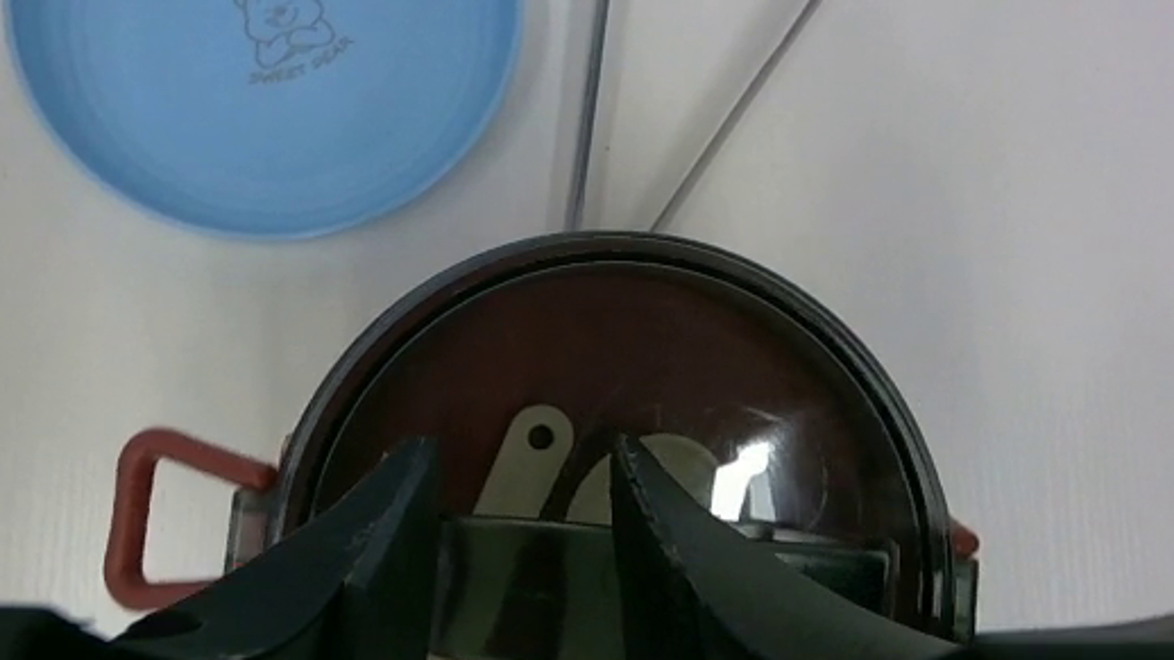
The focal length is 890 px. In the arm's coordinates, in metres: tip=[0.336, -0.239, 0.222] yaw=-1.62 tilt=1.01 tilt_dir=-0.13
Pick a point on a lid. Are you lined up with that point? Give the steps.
Lid: at (556, 350)
Spot straight below the gripper: (499, 461)
Gap right in the picture ≈ 0.012 m
Gap up in the picture ≈ 0.024 m
Picture right, in the arm's axes = (cos(yaw), sin(yaw)) = (cos(-1.62), sin(-1.62)) = (-0.049, -0.999)
Picture up, in the arm's axes = (-sin(yaw), cos(yaw)) = (0.999, -0.049)
Move = gap right · picture right + gap up · picture up = 0.012 · (-0.049, -0.999) + 0.024 · (0.999, -0.049) = (0.023, -0.013) m
Target = tip + move = (0.336, -0.239) + (0.023, -0.013) = (0.359, -0.252) m
Length of the move = √(0.023² + (-0.013)²) = 0.026 m
Lined up (within 0.02 m)? 0.026 ≥ 0.02, so no
